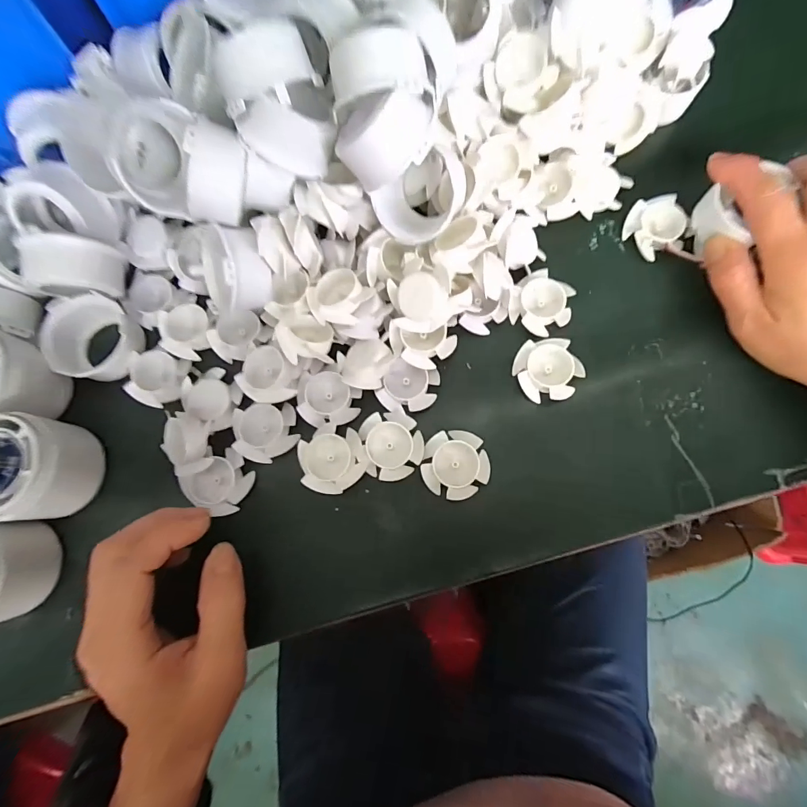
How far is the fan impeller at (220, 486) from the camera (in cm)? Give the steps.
Edges: (196, 506), (252, 471)
True span: about 4.0 cm
Apparent span = sqrt((252 - 196)^2 + (506 - 471)^2) = 66 px
Focal length: about 420 px
Depth = focal length * true span / apparent span = 420 * 4.0 / 66 = 25.5 cm
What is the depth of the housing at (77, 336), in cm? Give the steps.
Edges: (38, 337), (145, 337)
True span: about 7.0 cm
Apparent span = 145 - 38 = 107 px
Depth = focal length * true span / apparent span = 420 * 7.0 / 107 = 27.5 cm
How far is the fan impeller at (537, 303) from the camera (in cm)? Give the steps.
Edges: (515, 285), (567, 323)
True span: about 4.2 cm
Apparent span = sqrt((567 - 515)^2 + (323 - 285)^2) = 64 px
Depth = focal length * true span / apparent span = 420 * 4.2 / 64 = 27.6 cm
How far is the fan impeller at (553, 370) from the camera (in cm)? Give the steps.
Edges: (511, 371), (585, 371)
True span: about 4.7 cm
Apparent span = 585 - 511 = 74 px
Depth = focal length * true span / apparent span = 420 * 4.7 / 74 = 26.7 cm
